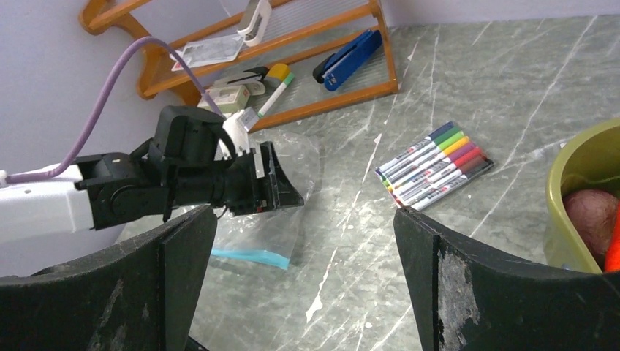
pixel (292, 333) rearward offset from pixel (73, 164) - 5 in
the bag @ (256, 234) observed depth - 22 in
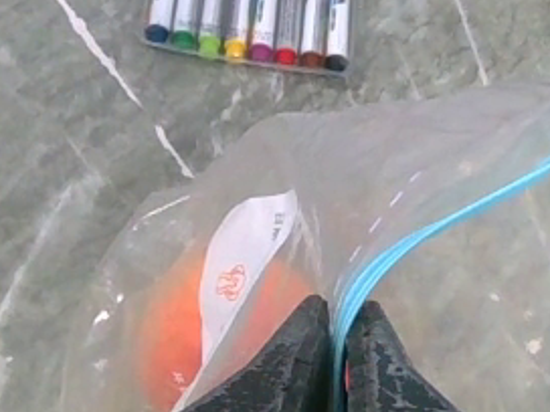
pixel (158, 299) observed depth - 14 in
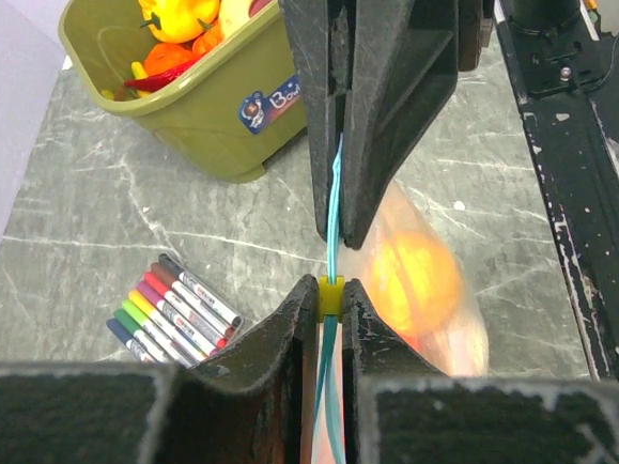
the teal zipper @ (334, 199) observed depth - 6 in
